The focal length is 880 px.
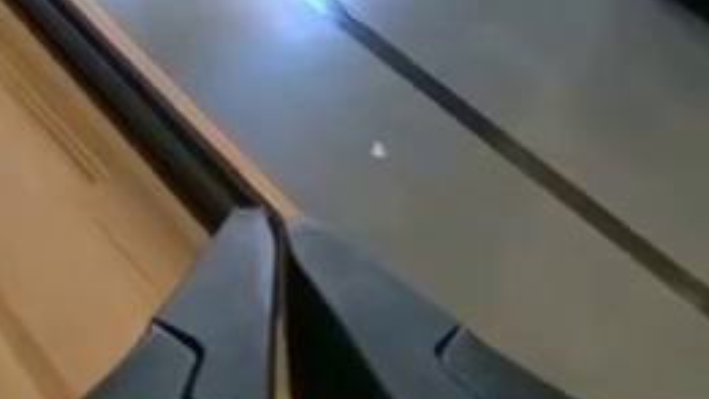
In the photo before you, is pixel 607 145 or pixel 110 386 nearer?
pixel 110 386

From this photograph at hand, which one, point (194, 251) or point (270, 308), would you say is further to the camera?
point (194, 251)

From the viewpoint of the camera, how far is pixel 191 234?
0.372 m

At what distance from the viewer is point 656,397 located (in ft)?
5.195

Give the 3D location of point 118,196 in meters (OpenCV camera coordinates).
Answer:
(-0.103, -0.001, 0.375)

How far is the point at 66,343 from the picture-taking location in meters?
0.316

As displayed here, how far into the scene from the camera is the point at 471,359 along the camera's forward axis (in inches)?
2.84

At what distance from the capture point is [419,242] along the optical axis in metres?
1.703

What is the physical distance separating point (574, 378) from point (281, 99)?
80.9cm

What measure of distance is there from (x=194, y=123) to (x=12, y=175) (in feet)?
0.278

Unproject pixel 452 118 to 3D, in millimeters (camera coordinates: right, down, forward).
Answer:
(212, -186, 2033)

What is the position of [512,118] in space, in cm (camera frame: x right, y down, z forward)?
(35.1, -19.1, 209.4)

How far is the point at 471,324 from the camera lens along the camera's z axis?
1.590m

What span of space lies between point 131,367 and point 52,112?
14.23 inches

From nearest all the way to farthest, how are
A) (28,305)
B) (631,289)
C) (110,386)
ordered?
1. (110,386)
2. (28,305)
3. (631,289)

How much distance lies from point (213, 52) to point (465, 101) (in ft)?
1.951

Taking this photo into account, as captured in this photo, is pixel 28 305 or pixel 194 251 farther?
pixel 194 251

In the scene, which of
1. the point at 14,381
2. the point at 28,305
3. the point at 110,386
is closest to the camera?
the point at 110,386

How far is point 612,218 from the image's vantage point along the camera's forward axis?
75.34 inches

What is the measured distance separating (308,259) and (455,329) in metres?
0.019

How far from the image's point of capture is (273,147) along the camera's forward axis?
1.791m

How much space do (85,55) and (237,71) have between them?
1.551 m

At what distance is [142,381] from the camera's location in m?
0.064
